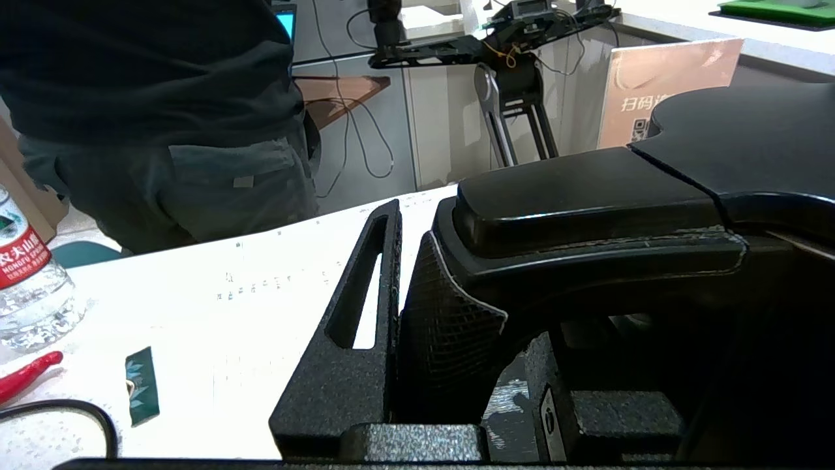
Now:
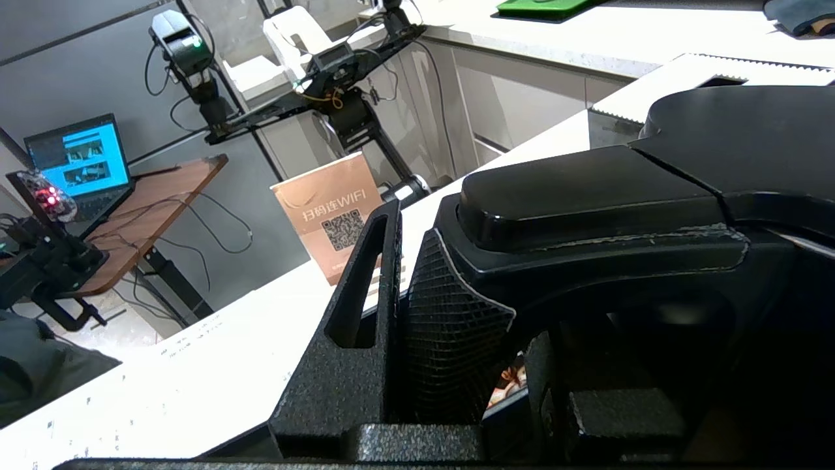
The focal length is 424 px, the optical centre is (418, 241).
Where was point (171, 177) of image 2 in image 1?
[331, 84]
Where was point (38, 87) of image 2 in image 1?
out of view
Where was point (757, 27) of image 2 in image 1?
out of view
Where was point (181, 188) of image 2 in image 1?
[342, 94]
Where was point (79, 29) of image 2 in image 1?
out of view
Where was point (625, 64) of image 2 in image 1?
out of view
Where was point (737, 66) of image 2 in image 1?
out of view
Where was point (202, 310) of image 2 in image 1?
hidden
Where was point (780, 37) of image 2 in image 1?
out of view
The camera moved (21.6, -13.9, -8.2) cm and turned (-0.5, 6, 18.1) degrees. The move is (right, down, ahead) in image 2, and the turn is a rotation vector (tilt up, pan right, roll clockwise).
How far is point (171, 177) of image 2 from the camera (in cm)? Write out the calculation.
In image 1: (331, 84)
Lens distortion: small
Without the rotation = (331, 84) rotated by (0.5, -6, -18.1) degrees = (237, 118)
Shift in x = 237 - 171 = 66 px
Pixels from centre = 237 - 418 = -181 px
Depth = (focal length * move right - pixels from centre * move ahead) / shift = (424 * 21.6 - (-181) * (-8.2)) / 66 = (9158.4 - 1484.2) / 66 = 7674.2 / 66 = 116.3 cm
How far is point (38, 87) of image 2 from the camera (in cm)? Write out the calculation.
In image 1: out of view, so can't triangulate
Depth by eye: about 171.2 cm
